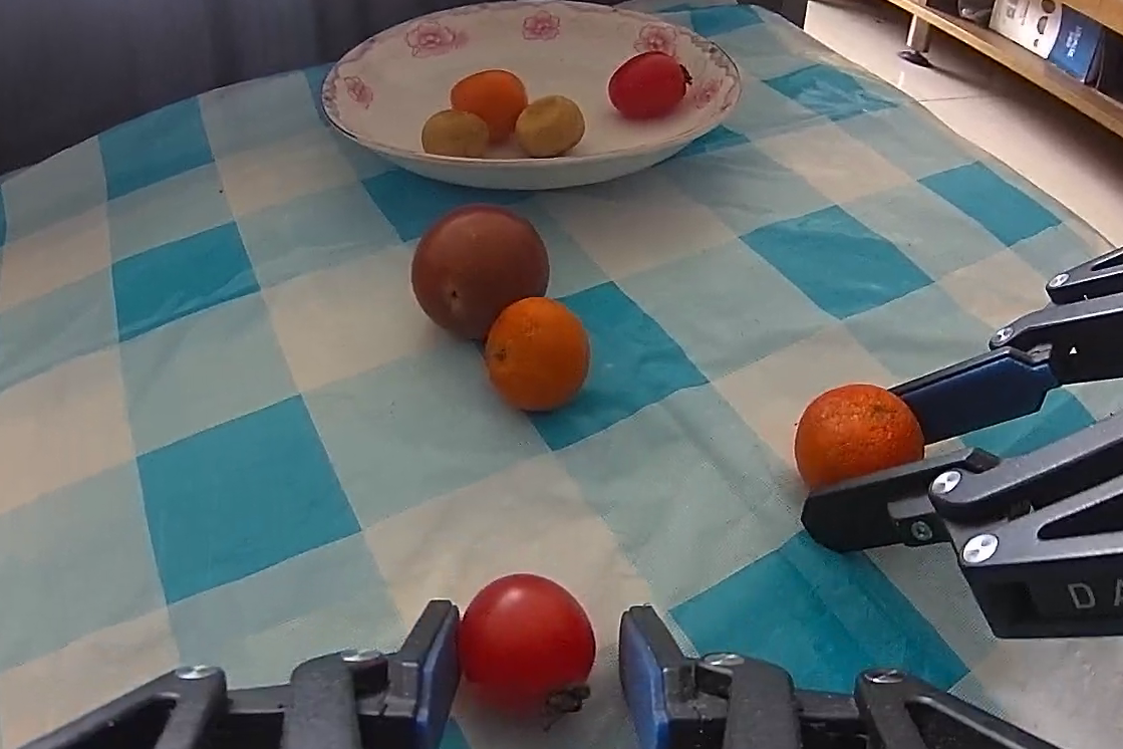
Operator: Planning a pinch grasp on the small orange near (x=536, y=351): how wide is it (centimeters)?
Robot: 2.9 centimetres
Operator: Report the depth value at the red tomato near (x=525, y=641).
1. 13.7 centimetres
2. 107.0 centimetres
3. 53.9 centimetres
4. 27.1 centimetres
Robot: 1. 13.7 centimetres
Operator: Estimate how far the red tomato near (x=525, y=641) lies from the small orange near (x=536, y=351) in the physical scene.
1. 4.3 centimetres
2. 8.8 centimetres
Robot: 2. 8.8 centimetres
